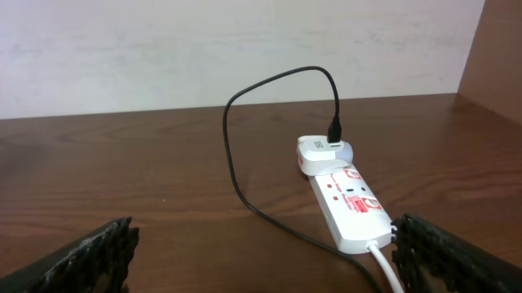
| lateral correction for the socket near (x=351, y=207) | Right. |
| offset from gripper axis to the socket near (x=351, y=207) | Right by 10.1 centimeters, then down by 11.3 centimeters. |
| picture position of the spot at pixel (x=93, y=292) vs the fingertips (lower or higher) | Lower. |
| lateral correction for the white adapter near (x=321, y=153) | Right. |
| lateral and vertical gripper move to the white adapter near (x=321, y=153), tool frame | Right by 7.9 centimeters, then down by 7.9 centimeters. |
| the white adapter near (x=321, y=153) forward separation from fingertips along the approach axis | 23.2 centimeters. |
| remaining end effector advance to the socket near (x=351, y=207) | 16.6 centimeters. |
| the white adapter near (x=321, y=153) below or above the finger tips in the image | Above. |
